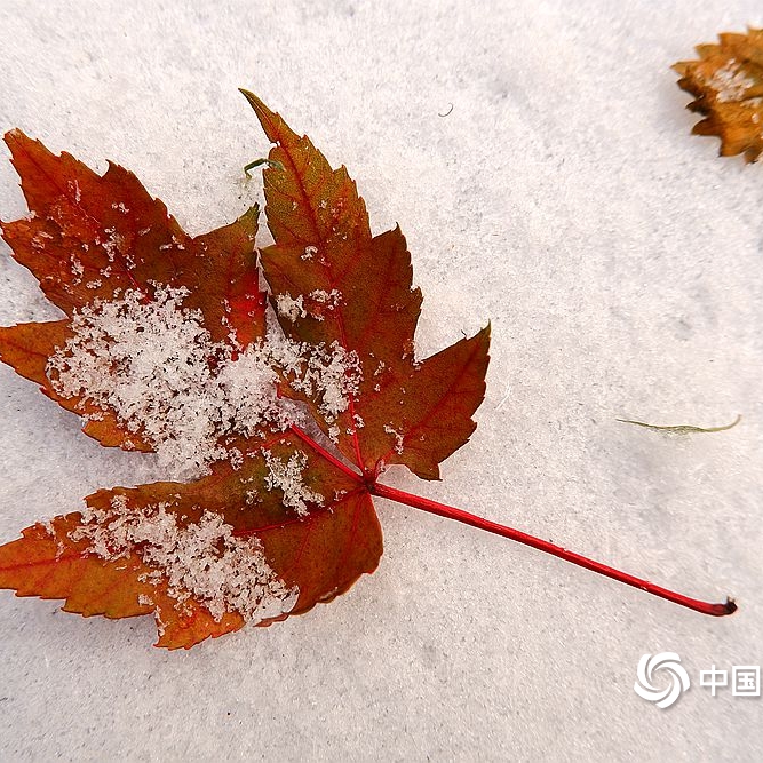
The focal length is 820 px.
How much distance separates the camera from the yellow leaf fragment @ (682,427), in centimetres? ~10.8 cm
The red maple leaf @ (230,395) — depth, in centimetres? ~10.0 cm
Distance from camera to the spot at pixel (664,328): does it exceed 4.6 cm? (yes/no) yes
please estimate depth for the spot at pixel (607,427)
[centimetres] ~11.0 cm
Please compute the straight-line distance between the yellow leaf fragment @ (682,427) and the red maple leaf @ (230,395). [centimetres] ~6.0 cm
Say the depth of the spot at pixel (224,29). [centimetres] ~11.6 cm
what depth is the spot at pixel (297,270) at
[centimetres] ~9.7 cm
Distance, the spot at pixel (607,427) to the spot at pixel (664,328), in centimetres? ~1.6 cm
